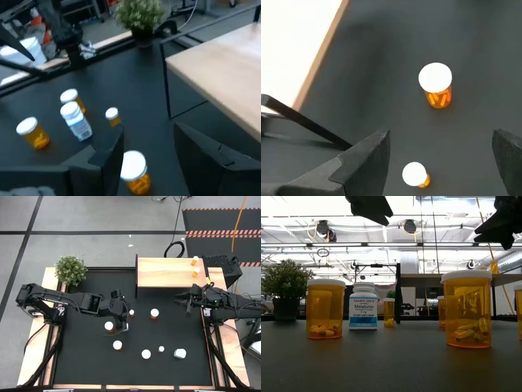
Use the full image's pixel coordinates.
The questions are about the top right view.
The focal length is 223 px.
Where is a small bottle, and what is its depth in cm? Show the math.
Location: (416, 174)
Edge pixels: (402, 174), (429, 174)
Apparent size = 429 - 402 = 27 px
Physical size ≈ 3.3 cm
Distance = focal length × physical size / apparent size = 223 × 3.3 / 27 = 27.3 cm
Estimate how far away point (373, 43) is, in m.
0.450
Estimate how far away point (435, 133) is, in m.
0.345
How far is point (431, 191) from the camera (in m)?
0.309
